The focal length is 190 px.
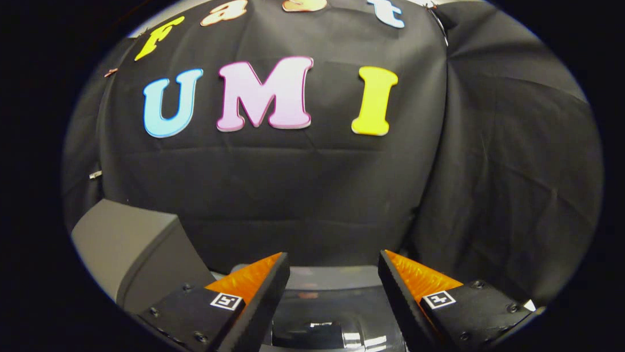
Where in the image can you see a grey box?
(131, 244)

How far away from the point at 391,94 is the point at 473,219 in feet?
2.080

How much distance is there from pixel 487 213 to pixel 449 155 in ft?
1.045

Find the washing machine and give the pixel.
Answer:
(331, 335)

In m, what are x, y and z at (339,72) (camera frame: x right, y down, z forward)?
(0.086, -0.432, 0.578)

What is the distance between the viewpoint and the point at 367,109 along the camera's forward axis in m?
0.630

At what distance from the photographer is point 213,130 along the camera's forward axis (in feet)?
2.034

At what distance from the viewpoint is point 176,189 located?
676 mm

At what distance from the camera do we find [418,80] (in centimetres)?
58.7

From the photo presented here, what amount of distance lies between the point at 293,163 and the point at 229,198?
31.4 centimetres

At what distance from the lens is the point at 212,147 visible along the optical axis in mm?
641

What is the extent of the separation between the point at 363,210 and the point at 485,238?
0.534 metres

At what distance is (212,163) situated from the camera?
661 millimetres

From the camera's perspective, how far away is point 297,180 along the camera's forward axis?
0.709 meters

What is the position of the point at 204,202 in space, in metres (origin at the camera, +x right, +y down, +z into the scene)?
(-0.468, 0.123, 0.708)

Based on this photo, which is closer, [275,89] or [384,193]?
[275,89]

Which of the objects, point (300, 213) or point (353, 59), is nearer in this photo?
point (353, 59)

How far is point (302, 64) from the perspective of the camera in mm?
560

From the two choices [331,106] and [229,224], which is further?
[229,224]
